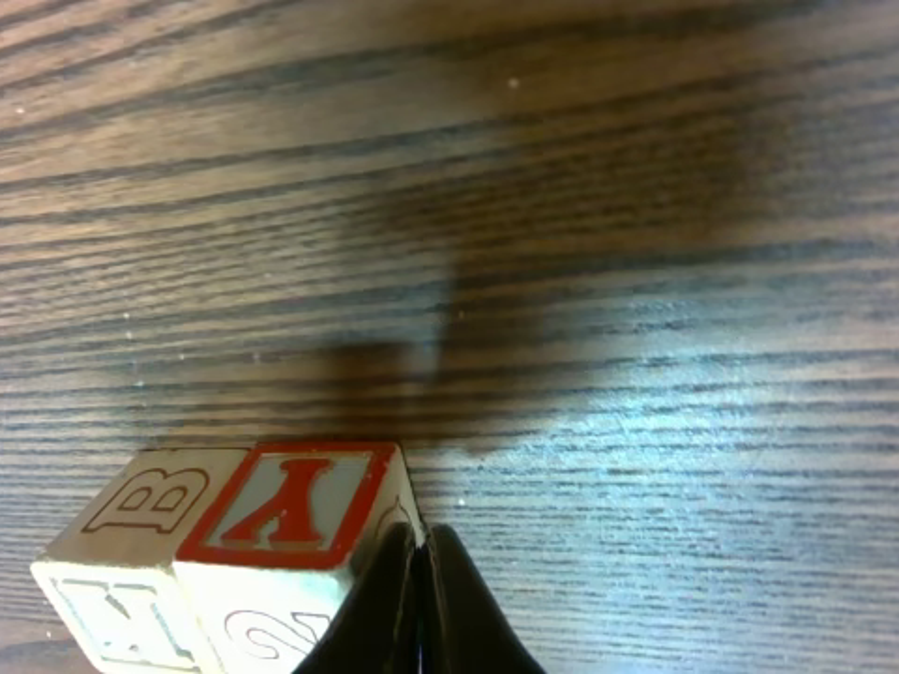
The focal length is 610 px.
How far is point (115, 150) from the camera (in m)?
0.095
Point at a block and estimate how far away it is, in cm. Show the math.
Pixel: (276, 551)
Opposite edges: (204, 630), (385, 443)
Span in the image = √((385 - 204)² + (630 - 443)²) = 260 px
Physical span ≈ 4.1 cm
Depth = focal length × physical span / span in the image = 610 × 4.1 / 260 = 9.6 cm
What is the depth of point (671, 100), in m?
0.074
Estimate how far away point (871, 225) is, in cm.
7.5
